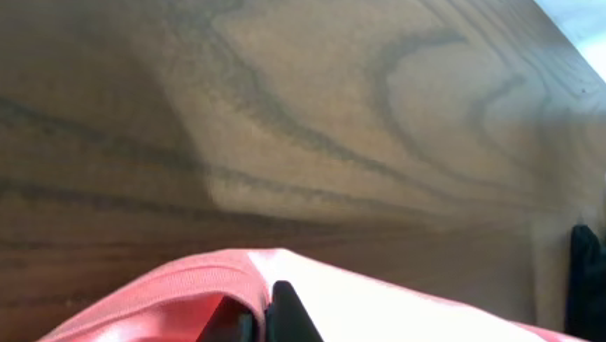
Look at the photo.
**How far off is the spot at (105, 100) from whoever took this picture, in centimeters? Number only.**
9.7

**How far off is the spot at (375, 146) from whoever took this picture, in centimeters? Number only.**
18.7

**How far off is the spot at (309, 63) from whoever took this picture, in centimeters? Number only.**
15.3

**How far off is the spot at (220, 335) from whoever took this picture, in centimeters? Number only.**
6.9

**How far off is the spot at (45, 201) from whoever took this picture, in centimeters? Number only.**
8.8

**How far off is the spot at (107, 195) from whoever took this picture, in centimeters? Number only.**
9.9

